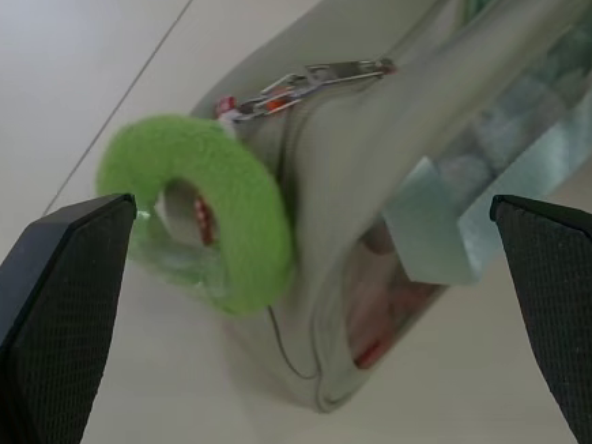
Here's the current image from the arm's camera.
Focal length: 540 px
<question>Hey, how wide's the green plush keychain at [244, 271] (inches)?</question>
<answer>Approximately 2.7 inches.</answer>
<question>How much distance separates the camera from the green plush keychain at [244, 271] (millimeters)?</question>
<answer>164 millimeters, roughly.</answer>
